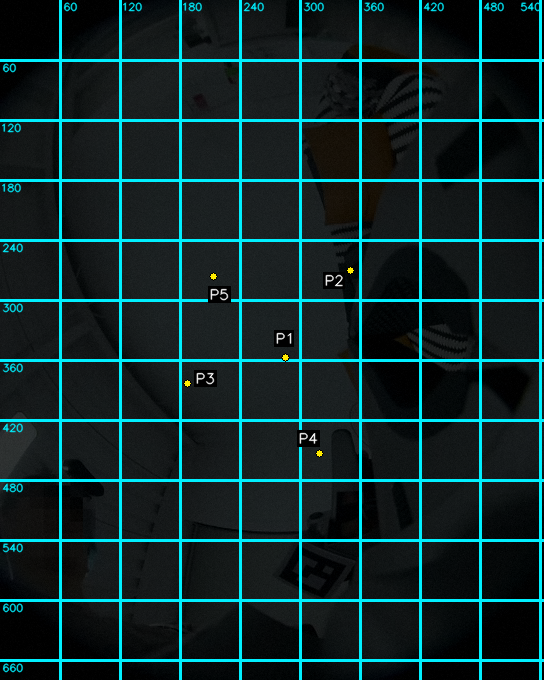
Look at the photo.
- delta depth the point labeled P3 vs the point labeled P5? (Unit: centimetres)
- Around 47 cm.
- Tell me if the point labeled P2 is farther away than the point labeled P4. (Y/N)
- N.
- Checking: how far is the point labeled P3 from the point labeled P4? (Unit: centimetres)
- Around 152 cm.
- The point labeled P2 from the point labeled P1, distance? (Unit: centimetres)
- Around 78 cm.
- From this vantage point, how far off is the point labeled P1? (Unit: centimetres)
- Around 127 cm.
